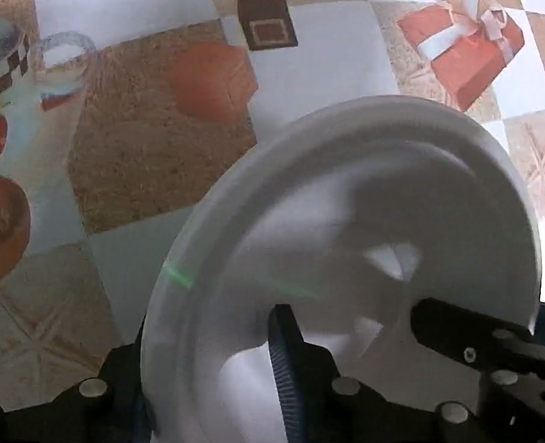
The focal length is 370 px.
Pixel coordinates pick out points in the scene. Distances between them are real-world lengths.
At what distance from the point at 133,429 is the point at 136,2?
12.9 cm

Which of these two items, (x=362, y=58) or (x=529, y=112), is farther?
(x=529, y=112)

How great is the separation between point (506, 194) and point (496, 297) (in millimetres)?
39

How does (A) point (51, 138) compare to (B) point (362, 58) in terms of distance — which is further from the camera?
(B) point (362, 58)

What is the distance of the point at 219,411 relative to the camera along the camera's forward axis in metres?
0.100

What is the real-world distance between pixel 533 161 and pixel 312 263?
0.453ft

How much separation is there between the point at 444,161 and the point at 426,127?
0.021 meters

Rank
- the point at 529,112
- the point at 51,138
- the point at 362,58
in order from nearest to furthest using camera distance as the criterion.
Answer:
the point at 51,138 < the point at 362,58 < the point at 529,112

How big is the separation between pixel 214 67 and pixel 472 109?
0.114 meters

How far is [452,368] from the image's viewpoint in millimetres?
125

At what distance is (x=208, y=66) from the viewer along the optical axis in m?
0.115

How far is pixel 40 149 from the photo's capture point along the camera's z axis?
0.103 metres

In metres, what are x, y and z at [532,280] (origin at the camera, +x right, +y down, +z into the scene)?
(0.093, 0.020, 0.107)

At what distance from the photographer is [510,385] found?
0.073 m

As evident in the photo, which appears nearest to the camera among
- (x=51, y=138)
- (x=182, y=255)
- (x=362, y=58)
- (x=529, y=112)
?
(x=182, y=255)

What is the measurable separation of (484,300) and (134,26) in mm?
158

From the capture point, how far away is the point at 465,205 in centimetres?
11.2

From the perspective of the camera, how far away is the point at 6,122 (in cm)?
9.9

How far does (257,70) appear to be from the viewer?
0.120m

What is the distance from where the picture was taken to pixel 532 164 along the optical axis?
159 mm

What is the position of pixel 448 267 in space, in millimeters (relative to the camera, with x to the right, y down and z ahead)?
(65, 17, 126)

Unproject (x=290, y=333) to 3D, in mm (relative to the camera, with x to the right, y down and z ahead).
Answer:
(6, 32, 104)

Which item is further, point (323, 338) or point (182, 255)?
point (323, 338)
